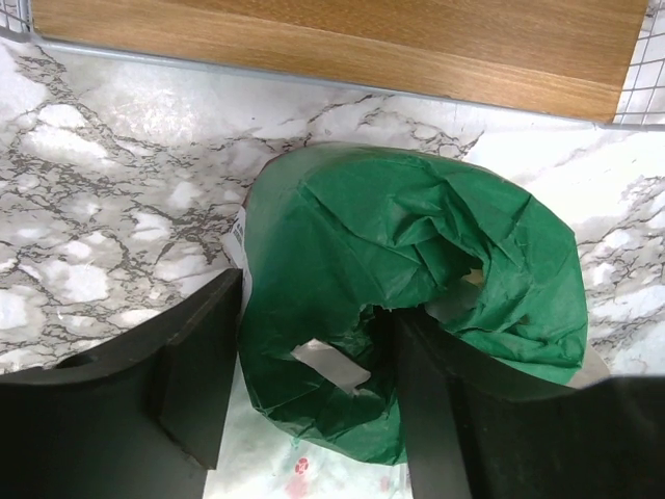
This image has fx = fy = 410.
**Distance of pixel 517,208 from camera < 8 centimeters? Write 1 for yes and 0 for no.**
0

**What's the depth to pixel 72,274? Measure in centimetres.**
Pixel 72,274 sits about 20.5 centimeters away.

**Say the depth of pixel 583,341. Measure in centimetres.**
13.1 centimeters from the camera.

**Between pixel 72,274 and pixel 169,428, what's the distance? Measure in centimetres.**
Roughly 16.6 centimeters in a straight line.

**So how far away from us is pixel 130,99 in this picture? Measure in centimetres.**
18.6 centimeters or so.

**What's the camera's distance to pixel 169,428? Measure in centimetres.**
It's 7.6 centimeters away.

